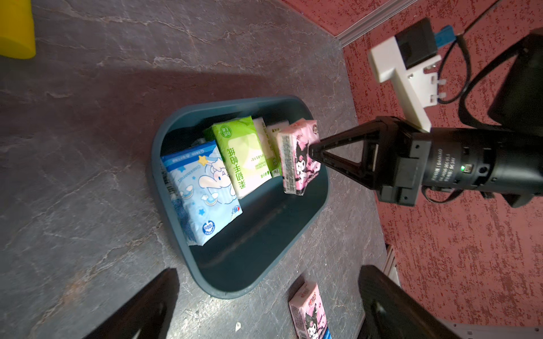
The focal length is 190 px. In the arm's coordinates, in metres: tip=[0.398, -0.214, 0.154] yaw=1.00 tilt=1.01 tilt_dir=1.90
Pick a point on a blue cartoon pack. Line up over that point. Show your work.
Blue cartoon pack: at (196, 172)
Spot straight below the gripper: (169, 249)
Offset right in the image ≈ -0.008 m (measured in the arm's xy plane; from this camera angle, the point appears right of the landing spot)
Offset up in the image ≈ 0.062 m
Image right, in the arm's axes = (cos(yaw), sin(yaw)) = (cos(1.00), sin(1.00)) = (0.540, 0.841)
Image up, in the arm's axes = (-sin(yaw), cos(yaw)) = (-0.841, 0.540)
Move = offset right · image right + offset up · image up = -0.008 · (0.540, 0.841) + 0.062 · (-0.841, 0.540) = (-0.056, 0.027) m
Target = tip + move = (0.398, -0.214) + (-0.056, 0.027) = (0.342, -0.187) m
Length of the move = √((-0.056)² + 0.027²) = 0.062 m
Lined up already (within 0.02 m)? 0.062 ≥ 0.02, so no
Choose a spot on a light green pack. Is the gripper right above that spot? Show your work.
Light green pack: at (234, 134)
Spot straight below the gripper: (169, 249)
Offset right in the image ≈ 0.029 m
Offset up in the image ≈ 0.105 m
Image right, in the arm's axes = (cos(yaw), sin(yaw)) = (cos(1.00), sin(1.00)) = (0.540, 0.841)
Image up, in the arm's axes = (-sin(yaw), cos(yaw)) = (-0.841, 0.540)
Move = offset right · image right + offset up · image up = 0.029 · (0.540, 0.841) + 0.105 · (-0.841, 0.540) = (-0.073, 0.081) m
Target = tip + move = (0.398, -0.214) + (-0.073, 0.081) = (0.325, -0.133) m
Length of the move = √((-0.073)² + 0.081²) = 0.109 m
Lined up (within 0.02 m)? 0.109 ≥ 0.02, so no
